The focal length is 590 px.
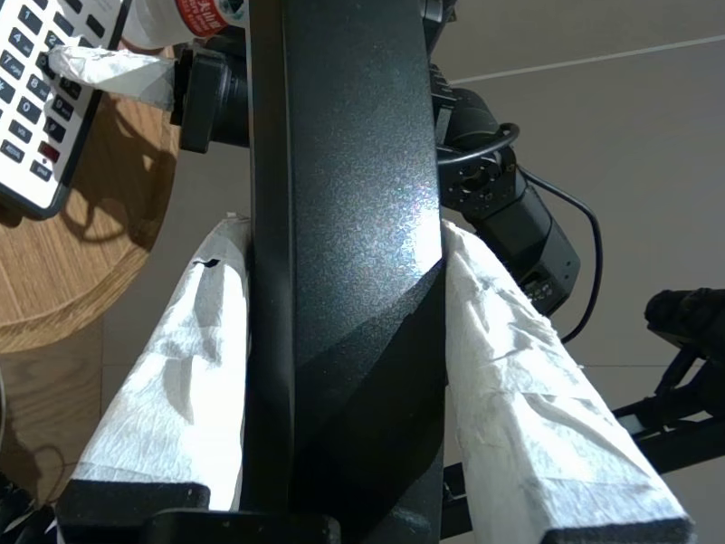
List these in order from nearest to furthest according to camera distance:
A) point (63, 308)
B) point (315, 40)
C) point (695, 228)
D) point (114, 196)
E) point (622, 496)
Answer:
1. point (622, 496)
2. point (315, 40)
3. point (63, 308)
4. point (114, 196)
5. point (695, 228)

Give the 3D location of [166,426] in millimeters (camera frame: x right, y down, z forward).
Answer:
(-23, 18, 67)

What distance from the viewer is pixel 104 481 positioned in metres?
0.060

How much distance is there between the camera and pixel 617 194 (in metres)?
1.011

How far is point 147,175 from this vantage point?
0.490 meters

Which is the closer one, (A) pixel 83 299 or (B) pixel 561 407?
(B) pixel 561 407

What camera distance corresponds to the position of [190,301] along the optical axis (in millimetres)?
86

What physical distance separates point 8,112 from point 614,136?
949 millimetres

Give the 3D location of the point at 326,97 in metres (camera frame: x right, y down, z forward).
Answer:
(-0.006, -0.030, 0.102)

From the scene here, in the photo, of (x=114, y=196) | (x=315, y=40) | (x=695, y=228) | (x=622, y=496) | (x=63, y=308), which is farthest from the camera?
(x=695, y=228)

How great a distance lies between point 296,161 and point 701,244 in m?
1.022

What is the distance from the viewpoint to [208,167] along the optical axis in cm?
122.0

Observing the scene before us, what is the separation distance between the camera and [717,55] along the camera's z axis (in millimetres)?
992

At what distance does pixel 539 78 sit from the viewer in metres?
1.064

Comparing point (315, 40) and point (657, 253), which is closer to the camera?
point (315, 40)

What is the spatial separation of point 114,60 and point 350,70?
10.68 inches

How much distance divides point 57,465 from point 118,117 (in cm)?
97.1

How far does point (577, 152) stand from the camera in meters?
1.035

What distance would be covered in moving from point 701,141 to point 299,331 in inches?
41.78

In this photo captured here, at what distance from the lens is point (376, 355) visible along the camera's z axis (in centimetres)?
10.0

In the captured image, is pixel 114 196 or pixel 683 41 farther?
pixel 683 41

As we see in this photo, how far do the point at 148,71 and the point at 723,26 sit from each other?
963 mm

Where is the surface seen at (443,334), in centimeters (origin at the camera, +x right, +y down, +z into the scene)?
(1.4, 1.1, 10.3)
